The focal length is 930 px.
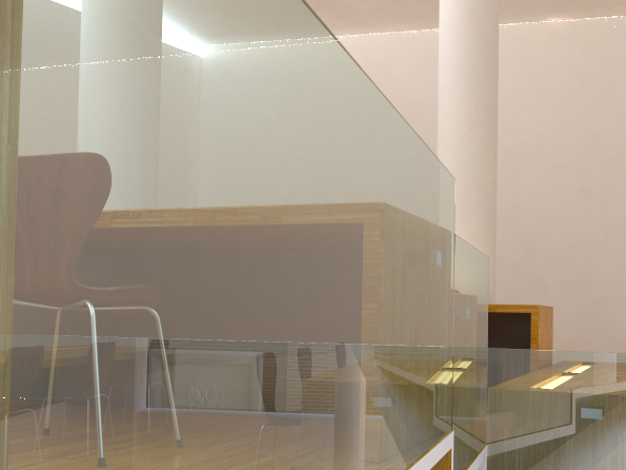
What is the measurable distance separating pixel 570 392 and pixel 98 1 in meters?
3.35

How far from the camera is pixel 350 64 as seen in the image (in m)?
1.56

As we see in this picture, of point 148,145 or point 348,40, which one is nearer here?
point 148,145

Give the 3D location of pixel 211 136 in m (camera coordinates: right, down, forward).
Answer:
(-0.10, -0.10, 0.95)

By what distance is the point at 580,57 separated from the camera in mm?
8289

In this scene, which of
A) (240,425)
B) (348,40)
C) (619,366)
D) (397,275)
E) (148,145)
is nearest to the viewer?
(148,145)

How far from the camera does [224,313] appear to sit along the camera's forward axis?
99 centimetres

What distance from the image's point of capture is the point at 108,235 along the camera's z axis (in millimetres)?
734

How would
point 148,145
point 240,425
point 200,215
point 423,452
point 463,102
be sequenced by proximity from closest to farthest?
point 148,145 < point 200,215 < point 240,425 < point 423,452 < point 463,102

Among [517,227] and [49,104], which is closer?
[49,104]

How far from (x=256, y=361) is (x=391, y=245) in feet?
2.83

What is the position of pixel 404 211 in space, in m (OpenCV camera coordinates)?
(0.20, -0.05, 2.05)

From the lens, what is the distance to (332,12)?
8351 millimetres

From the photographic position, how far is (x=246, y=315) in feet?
3.46

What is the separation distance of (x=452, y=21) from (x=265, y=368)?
6.12 meters

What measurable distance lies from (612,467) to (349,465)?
2.43 metres

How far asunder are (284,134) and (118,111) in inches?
18.2

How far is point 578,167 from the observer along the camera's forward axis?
26.9 feet

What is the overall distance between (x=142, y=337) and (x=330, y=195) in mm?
675

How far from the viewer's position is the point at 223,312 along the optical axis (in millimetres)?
982

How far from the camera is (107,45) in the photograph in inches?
29.0

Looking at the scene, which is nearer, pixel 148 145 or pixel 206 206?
pixel 148 145

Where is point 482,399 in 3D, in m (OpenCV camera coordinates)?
(0.67, 0.65, 3.72)
